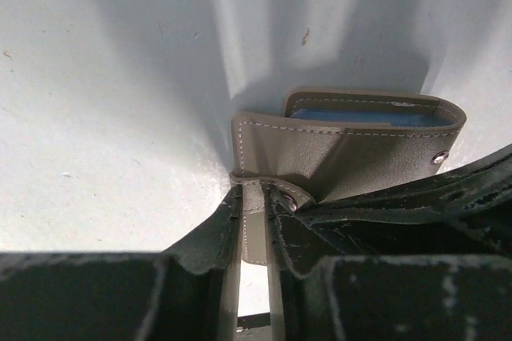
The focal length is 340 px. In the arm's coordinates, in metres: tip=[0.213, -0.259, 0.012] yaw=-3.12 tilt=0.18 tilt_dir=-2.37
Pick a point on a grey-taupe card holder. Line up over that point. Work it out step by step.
Grey-taupe card holder: pixel (355, 141)
Going straight down, the gripper lands at: (253, 180)
Error right in the picture ≈ 0.038 m
Error up in the picture ≈ 0.032 m
Picture right, in the arm's axes = (cos(yaw), sin(yaw)) = (cos(-3.12), sin(-3.12)) = (-1.000, -0.022)
Picture up, in the arm's axes = (-sin(yaw), cos(yaw)) = (0.022, -1.000)
Move = error right × picture right + error up × picture up = 0.038 × (-1.000, -0.022) + 0.032 × (0.022, -1.000) = (-0.037, -0.033) m
Goal = tip + move = (0.213, -0.259) + (-0.037, -0.033) = (0.176, -0.292) m
Distance to move = √((-0.037)² + (-0.033)²) = 0.050 m
Already lined up (within 0.02 m)? 0.050 ≥ 0.02, so no
